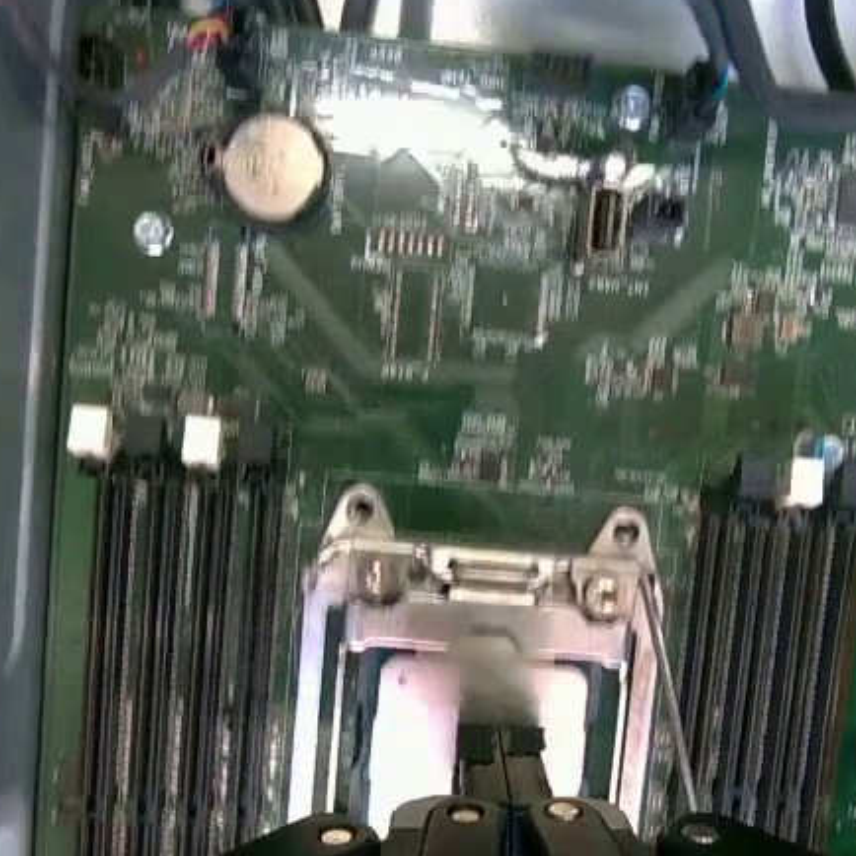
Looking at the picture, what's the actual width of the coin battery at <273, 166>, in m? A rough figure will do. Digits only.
0.02
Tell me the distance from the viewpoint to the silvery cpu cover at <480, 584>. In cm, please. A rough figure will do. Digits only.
16
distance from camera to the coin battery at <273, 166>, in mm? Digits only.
152
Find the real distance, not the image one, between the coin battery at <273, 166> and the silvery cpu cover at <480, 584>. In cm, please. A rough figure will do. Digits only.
9
